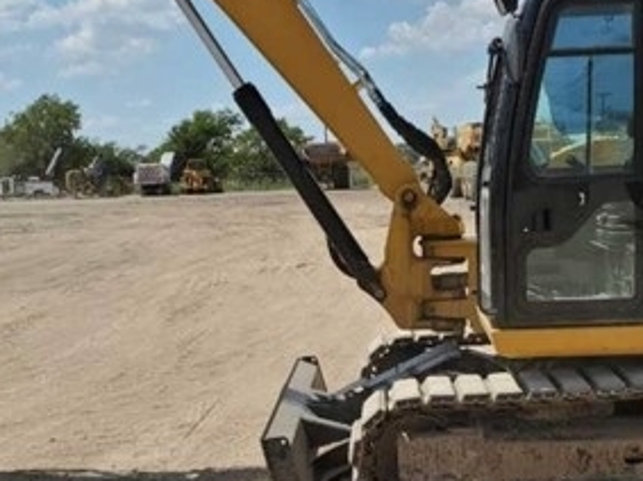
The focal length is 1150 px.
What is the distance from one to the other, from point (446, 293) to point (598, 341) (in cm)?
138

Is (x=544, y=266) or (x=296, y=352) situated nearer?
(x=544, y=266)

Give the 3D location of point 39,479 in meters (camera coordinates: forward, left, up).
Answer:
(7.08, 1.74, -1.48)

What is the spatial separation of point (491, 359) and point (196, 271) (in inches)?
466

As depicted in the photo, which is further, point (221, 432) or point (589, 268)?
point (221, 432)

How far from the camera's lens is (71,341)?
12.4m

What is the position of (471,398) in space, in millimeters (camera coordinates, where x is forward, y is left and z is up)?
(5633, -739, -779)

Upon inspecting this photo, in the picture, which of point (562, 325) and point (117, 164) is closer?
point (562, 325)

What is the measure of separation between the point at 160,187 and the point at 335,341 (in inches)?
1734

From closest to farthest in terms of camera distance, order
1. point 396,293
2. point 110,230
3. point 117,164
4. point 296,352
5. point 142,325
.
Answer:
point 396,293
point 296,352
point 142,325
point 110,230
point 117,164

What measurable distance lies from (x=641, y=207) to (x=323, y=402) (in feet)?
6.95

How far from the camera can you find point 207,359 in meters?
11.0

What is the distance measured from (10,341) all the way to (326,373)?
4.29 metres

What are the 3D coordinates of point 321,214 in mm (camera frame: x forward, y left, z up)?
(7269, -2, 162)

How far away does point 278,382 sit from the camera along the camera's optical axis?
980 centimetres

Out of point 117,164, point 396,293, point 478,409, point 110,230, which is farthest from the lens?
point 117,164

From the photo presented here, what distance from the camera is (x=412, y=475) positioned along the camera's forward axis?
572 centimetres

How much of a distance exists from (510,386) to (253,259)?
13640 millimetres

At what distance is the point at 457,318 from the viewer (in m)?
7.07

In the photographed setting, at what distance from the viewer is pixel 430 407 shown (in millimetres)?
5684

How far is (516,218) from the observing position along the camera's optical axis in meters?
5.86

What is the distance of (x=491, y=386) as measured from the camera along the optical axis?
5739mm

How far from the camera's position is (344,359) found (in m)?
10.5
